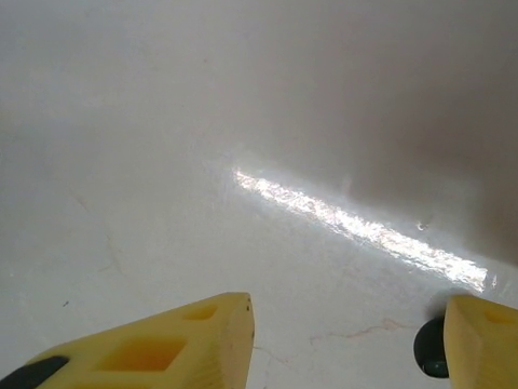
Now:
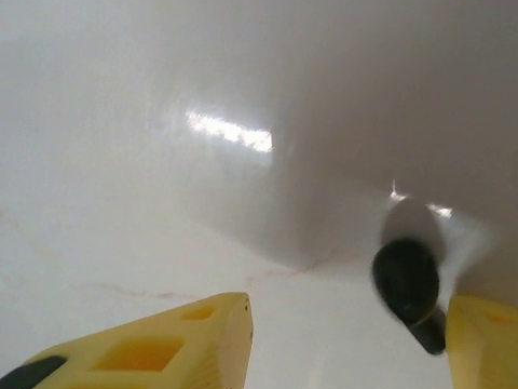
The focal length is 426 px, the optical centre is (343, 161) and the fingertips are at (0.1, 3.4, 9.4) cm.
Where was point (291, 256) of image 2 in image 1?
[347, 321]
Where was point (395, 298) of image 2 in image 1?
[429, 359]
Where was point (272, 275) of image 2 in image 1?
[329, 336]
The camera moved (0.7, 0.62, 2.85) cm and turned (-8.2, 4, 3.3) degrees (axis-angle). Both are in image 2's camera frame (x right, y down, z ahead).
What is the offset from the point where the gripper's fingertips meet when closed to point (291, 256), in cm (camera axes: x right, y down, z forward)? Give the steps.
Match in image 1: (347, 321)
Lens distortion: small
Without the rotation = (347, 321) rotated by (8.2, -4, -3.3) degrees = (325, 255)
Shift in x = 325 − 291 = 34 px
Pixels from centre = 325 − 343 = -18 px
Depth = (focal length × move right − pixels from centre × move ahead) / shift = (426 × 0.7 − (-18) × 2.85) / 34 = (298.2 − (-51.3)) / 34 = 349.5 / 34 = 10.3 cm
Right of the camera = (x − centre x) × depth / focal length = (291 − 343) × 10.3 / 426 = -1.3 cm
Down from the camera = (y − centre y) × depth / focal length = (256 − 161) × 10.3 / 426 = 2.3 cm
From the fingertips = (right, down, depth) − fingertips = (-1.3, 2.3, 10.3) − (0.1, 3.4, 9.4) = (-1.4, -1.1, 0.9) cm
Between the fingers? maybe
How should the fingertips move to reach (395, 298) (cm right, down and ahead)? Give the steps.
Match in image 1: (429, 359)
Lens distortion: too large to triangulate
Depth ≈ 8.0 cm
Right of the camera = (x − centre x) × depth / focal length = (395 − 343) × 8.0 / 426 = 1.0 cm
Down from the camera = (y − centre y) × depth / focal length = (298 − 161) × 8.0 / 426 = 2.6 cm
From the fingertips = (right, down, depth) − fingertips = (1.0, 2.6, 8.0) − (0.1, 3.4, 9.4) = (0.9, -0.8, -1.4) cm
Between the fingers? maybe
